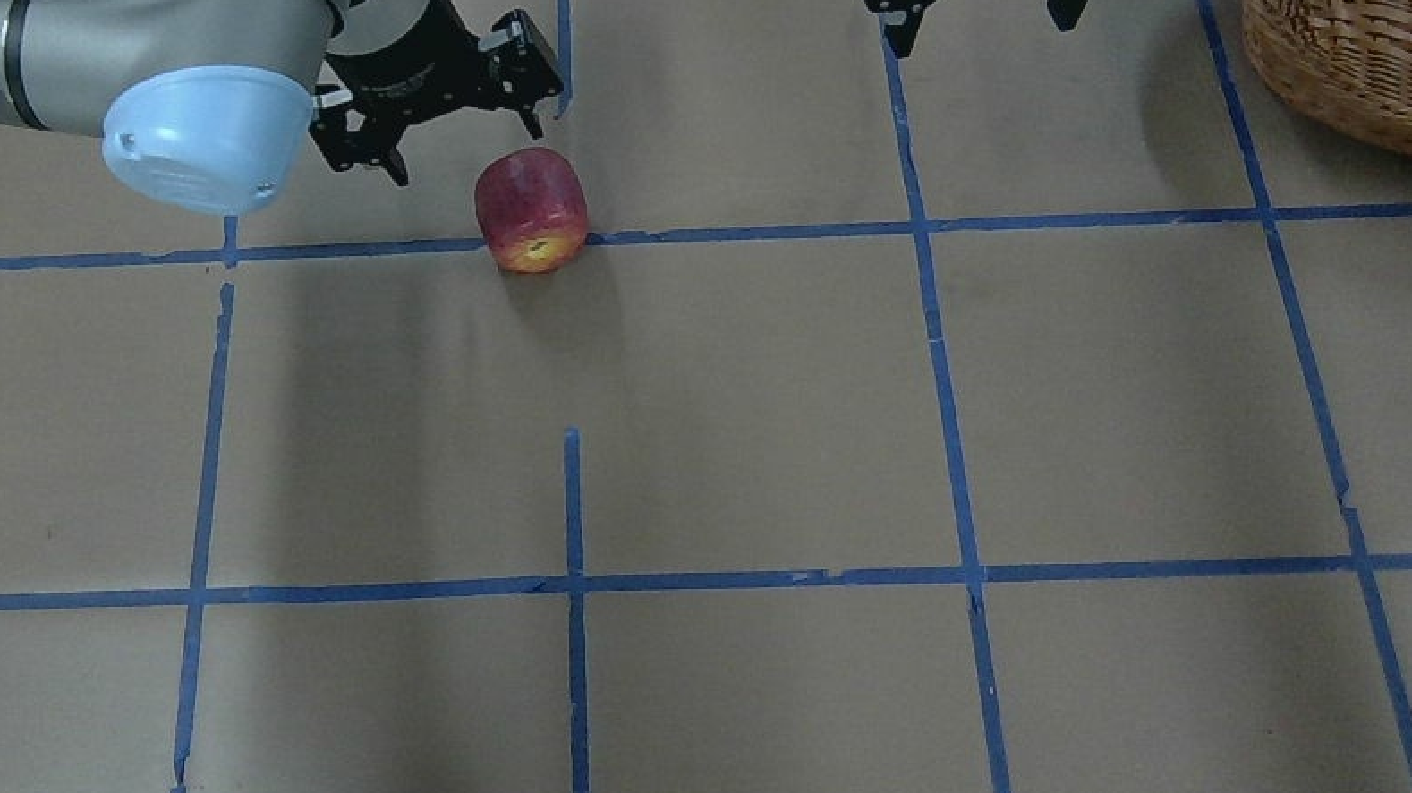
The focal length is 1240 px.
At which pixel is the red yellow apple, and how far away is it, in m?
(530, 203), 0.827 m
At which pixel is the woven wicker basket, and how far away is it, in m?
(1391, 4), 0.906 m
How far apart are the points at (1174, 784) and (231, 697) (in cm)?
56.3
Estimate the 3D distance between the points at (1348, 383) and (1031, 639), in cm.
27.8
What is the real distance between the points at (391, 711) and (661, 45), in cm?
50.9
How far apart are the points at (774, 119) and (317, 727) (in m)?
0.519
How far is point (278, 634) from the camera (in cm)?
78.1
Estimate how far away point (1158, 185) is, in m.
0.873
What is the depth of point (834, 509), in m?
0.796
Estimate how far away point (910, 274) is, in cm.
86.1
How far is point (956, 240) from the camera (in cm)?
86.7
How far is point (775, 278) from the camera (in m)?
0.864
